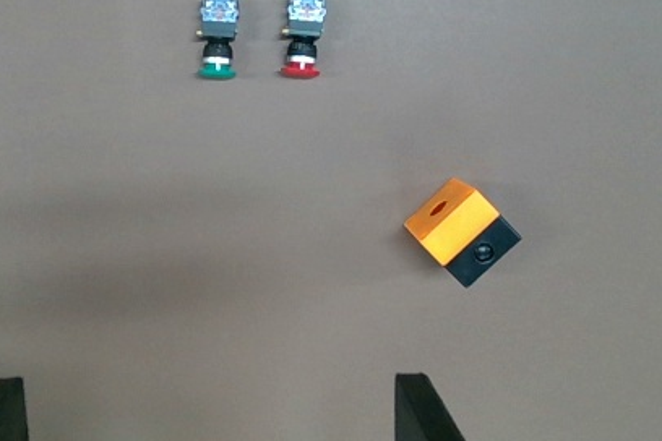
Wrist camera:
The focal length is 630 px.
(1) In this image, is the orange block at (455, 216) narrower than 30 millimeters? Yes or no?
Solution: no
